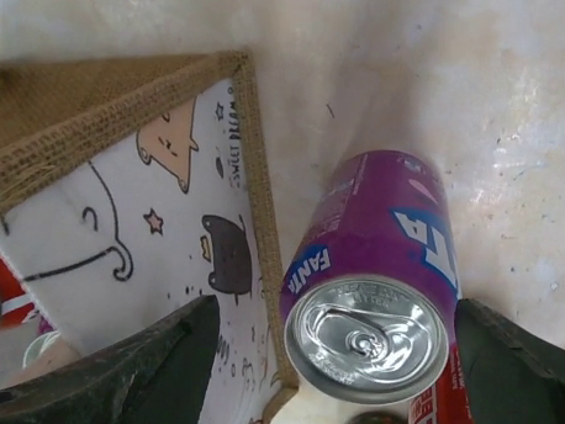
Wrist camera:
Q1. Would the purple Fanta can make it through a 2cm-wide passage? Reply YES or NO.
A1. NO

